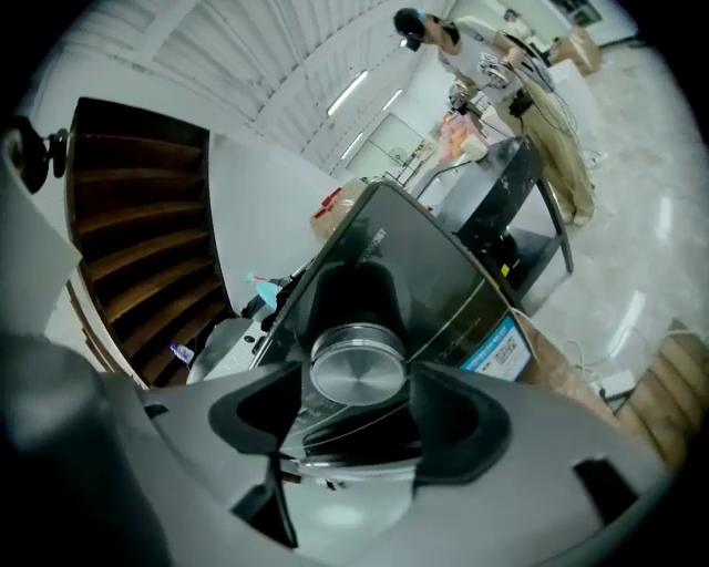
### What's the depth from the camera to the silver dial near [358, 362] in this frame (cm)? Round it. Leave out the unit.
9

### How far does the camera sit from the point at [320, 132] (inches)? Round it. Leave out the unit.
118

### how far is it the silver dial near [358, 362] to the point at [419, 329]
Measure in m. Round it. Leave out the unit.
0.05

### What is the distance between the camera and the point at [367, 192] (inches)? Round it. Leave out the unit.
3

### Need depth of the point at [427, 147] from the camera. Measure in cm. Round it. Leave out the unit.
489

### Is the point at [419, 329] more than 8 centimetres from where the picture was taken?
Yep.

